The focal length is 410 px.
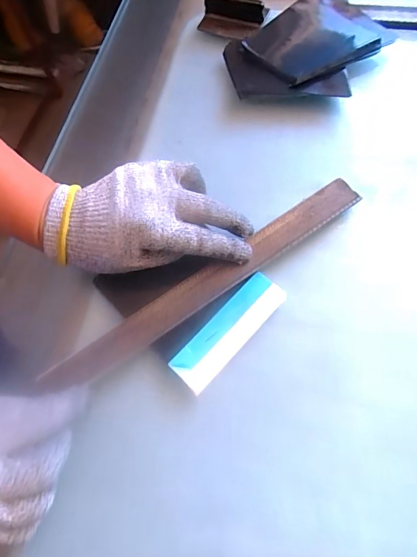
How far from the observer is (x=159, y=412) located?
30.3 cm

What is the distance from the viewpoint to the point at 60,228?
0.979 feet

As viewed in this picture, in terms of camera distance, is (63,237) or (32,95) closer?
(63,237)

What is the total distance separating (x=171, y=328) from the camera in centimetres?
31.3

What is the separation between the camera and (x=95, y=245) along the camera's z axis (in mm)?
295

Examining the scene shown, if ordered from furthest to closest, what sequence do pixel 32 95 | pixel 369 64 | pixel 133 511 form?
pixel 32 95
pixel 369 64
pixel 133 511

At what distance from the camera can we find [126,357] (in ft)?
1.005

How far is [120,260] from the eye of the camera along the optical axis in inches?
11.90

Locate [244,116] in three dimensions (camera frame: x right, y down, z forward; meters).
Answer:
(0.037, -0.168, 0.404)

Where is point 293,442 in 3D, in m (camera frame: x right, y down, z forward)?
(0.057, 0.111, 0.297)

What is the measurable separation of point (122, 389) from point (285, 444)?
119mm

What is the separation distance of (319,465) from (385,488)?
0.042 meters

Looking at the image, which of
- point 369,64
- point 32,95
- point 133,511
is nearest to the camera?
point 133,511

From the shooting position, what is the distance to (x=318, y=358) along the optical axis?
322 mm

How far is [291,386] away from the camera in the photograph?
31.1 cm

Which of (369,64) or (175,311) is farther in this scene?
(369,64)

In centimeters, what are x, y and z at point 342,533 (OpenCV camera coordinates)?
(8.3, 15.7, 27.8)

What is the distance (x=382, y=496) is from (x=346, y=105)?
33.5 centimetres

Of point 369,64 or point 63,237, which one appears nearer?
point 63,237

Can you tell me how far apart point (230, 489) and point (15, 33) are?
1.794 meters

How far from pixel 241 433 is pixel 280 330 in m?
0.080

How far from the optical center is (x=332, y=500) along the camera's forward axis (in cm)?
28.3

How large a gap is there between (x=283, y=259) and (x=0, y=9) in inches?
66.99
